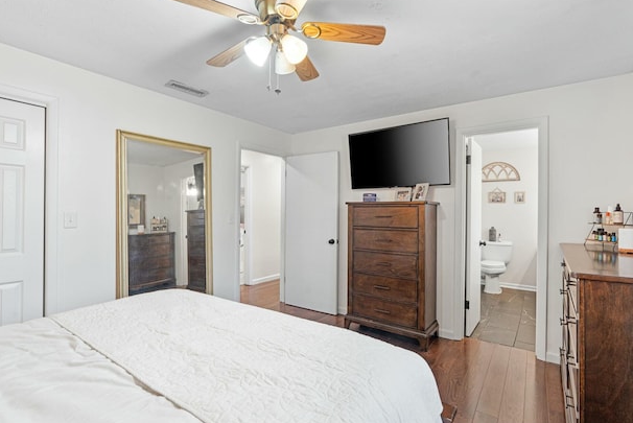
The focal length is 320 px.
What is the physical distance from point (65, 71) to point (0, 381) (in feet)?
6.98

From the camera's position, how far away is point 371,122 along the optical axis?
3.56 meters

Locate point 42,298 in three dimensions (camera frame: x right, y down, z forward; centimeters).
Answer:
(-188, 59, 216)

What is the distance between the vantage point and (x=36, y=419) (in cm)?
82

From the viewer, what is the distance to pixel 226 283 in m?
3.33

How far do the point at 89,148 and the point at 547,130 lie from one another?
3664 millimetres

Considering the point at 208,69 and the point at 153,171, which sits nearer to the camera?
the point at 208,69

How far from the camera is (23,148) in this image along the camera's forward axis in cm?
209

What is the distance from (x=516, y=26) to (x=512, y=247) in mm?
4150

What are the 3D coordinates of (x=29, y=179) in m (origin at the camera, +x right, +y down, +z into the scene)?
(-1.93, -0.22, 2.11)

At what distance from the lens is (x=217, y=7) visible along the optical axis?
130 cm

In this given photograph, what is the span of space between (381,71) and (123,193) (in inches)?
88.2

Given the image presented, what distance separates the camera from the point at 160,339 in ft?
4.33

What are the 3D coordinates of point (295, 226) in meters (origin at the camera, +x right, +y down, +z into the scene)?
(-0.28, 0.19, 4.15)

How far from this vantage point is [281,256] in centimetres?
434

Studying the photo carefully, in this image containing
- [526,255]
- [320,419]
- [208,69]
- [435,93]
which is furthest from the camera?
[526,255]

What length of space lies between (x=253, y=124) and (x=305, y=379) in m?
3.18

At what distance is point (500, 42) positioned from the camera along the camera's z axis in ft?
6.26

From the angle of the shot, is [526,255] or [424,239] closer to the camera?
[424,239]

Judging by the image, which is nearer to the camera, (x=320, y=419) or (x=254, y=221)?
(x=320, y=419)

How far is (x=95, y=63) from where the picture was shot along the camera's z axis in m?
2.21

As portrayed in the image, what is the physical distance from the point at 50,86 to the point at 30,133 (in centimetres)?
36

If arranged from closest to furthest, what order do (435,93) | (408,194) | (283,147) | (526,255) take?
(435,93) → (408,194) → (283,147) → (526,255)
